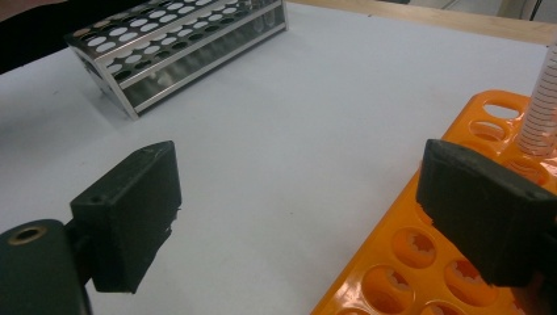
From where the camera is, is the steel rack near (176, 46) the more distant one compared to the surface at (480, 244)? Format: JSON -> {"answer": true}
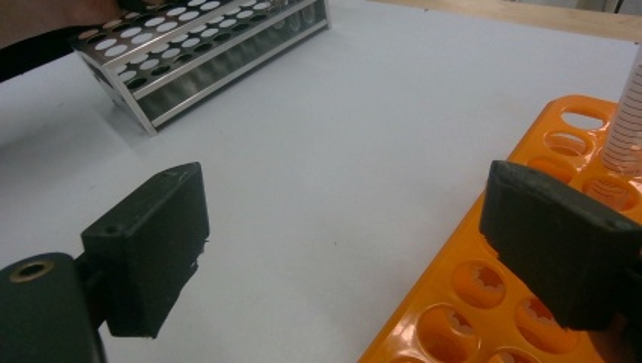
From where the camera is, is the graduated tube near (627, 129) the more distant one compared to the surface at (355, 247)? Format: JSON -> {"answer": false}
